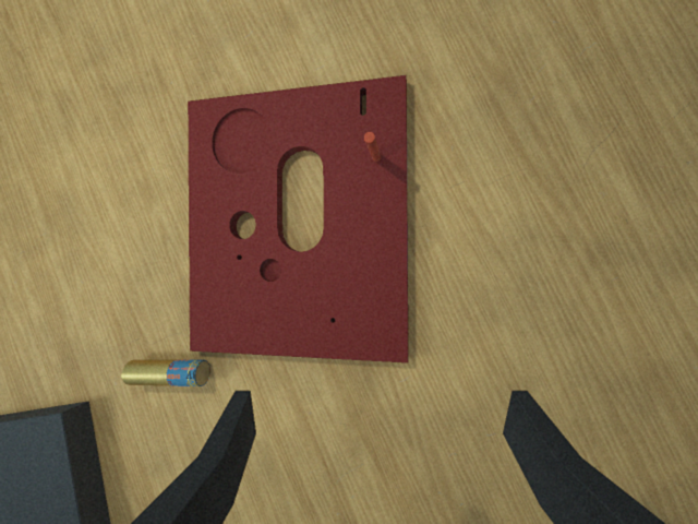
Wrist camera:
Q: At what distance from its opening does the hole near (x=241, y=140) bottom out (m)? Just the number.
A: 0.003
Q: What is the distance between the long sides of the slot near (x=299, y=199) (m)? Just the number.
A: 0.038
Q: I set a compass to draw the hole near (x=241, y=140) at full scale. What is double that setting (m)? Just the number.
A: 0.053
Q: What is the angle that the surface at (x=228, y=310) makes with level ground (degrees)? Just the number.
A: 0
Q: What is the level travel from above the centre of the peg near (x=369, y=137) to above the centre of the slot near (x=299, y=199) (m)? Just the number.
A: 0.066
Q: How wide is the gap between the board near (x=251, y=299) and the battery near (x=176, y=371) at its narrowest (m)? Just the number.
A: 0.007
